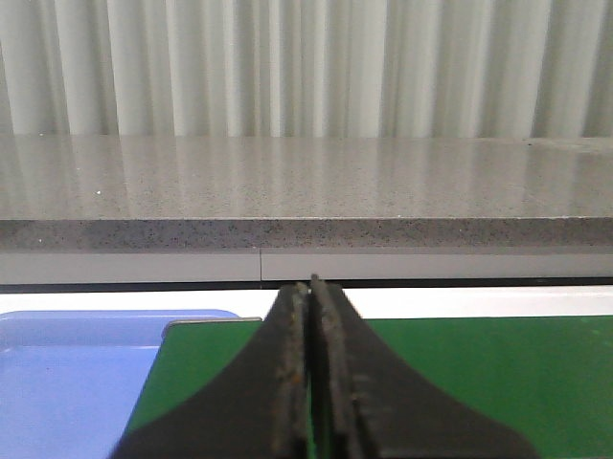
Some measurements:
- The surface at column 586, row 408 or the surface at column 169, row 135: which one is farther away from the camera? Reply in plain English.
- Out of the surface at column 586, row 408 and the surface at column 169, row 135, the one further from the camera is the surface at column 169, row 135.
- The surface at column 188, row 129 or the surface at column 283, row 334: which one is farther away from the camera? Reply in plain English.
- Out of the surface at column 188, row 129 and the surface at column 283, row 334, the one further from the camera is the surface at column 188, row 129.
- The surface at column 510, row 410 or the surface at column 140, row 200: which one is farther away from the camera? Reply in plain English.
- Out of the surface at column 510, row 410 and the surface at column 140, row 200, the one further from the camera is the surface at column 140, row 200.
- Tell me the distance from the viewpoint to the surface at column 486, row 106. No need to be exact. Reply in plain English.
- The surface at column 486, row 106 appears at a camera distance of 108 centimetres.
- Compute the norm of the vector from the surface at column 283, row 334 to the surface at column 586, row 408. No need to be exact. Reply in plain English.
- Straight-line distance, the surface at column 283, row 334 to the surface at column 586, row 408: 29 centimetres.
